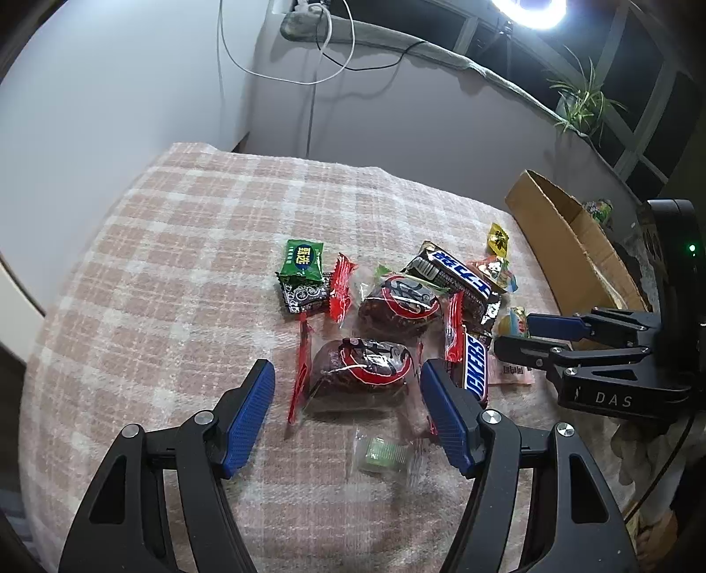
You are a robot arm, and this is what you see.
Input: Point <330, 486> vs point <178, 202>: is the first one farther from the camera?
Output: No
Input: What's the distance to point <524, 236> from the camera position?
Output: About 11.3 in.
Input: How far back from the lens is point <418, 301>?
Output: The camera is 5.5 in from point <418, 301>.
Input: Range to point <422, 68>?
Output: Around 17.0 in.
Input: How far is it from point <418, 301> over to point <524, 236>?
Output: I'd say 9.8 in.
